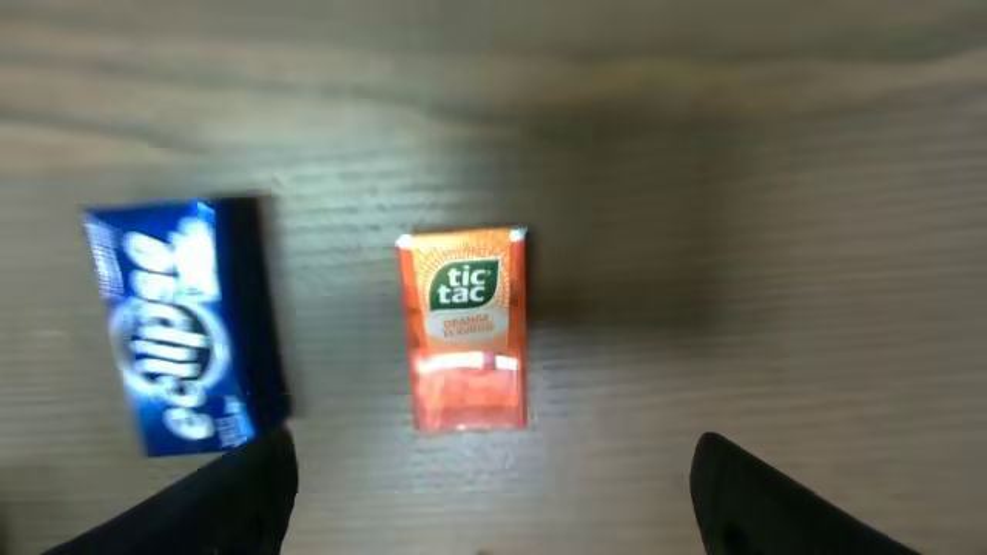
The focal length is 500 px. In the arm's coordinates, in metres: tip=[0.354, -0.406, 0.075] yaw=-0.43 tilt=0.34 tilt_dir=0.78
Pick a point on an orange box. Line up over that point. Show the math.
Orange box: at (460, 264)
Going straight down, the gripper lands at: (471, 356)
Gap right in the picture ~ -0.004 m
Gap up in the picture ~ 0.030 m
Picture right, in the arm's axes = (cos(yaw), sin(yaw)) = (cos(-0.43), sin(-0.43)) = (0.909, -0.417)
Picture up, in the arm's axes = (-sin(yaw), cos(yaw)) = (0.417, 0.909)
Move = gap right * picture right + gap up * picture up = -0.004 * (0.909, -0.417) + 0.030 * (0.417, 0.909) = (0.009, 0.029) m
Target = tip + move = (0.354, -0.406) + (0.009, 0.029) = (0.363, -0.377) m
Distance to move = sqrt(0.009**2 + 0.029**2) = 0.030 m
Lined up before the move (within 0.02 m)? 0.030 >= 0.02, so no
